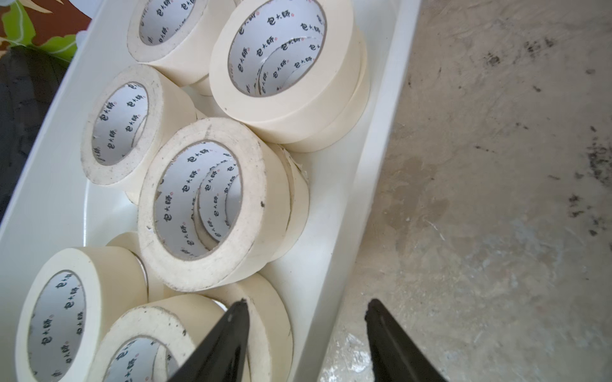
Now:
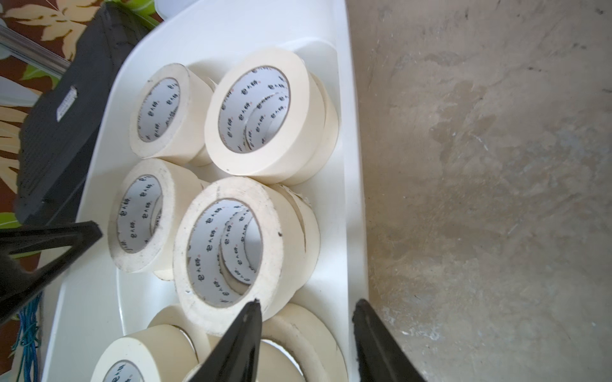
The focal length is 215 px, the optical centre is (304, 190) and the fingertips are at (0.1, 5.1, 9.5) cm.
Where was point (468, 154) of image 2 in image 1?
[425, 244]
